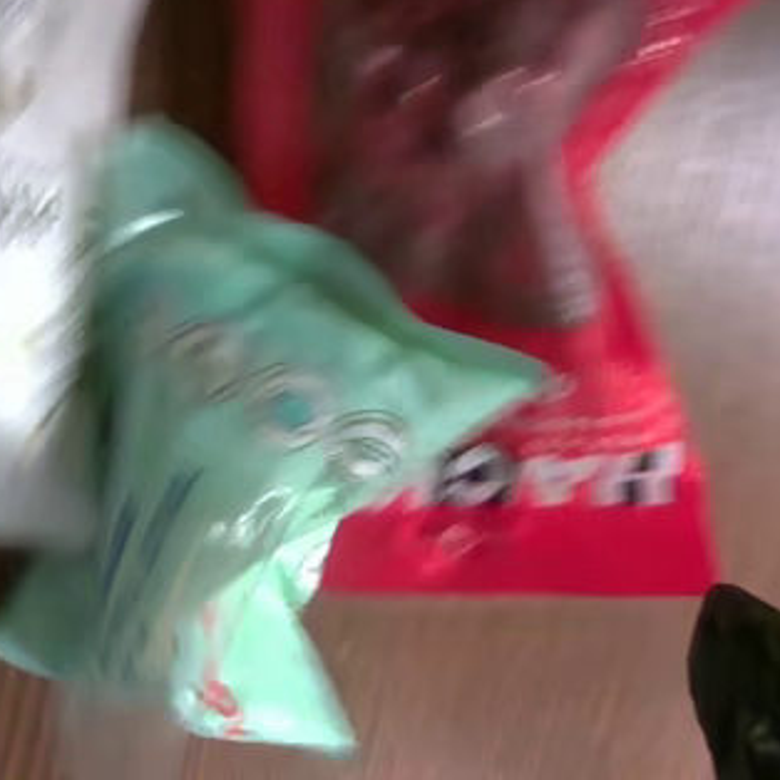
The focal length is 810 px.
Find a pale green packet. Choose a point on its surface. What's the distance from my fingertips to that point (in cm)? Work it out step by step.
Where the fingertips would meet: pixel (314, 625), depth: about 9.5 cm
Pale green packet: pixel (291, 393), depth: about 13.9 cm
Ahead = object depth - fingertip depth = 13.9 - 9.5 = 4.4 cm
Right of the fingertips: about -0.4 cm
Down from the fingertips: about -2.4 cm
Total distance = sqrt(ahead^2 + right^2 + down^2) = sqrt(4.4^2 + (-0.4)^2 + (-2.4)^2) = 5.0 cm
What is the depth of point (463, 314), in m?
0.164
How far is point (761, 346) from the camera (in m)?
0.225
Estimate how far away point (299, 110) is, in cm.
15.8
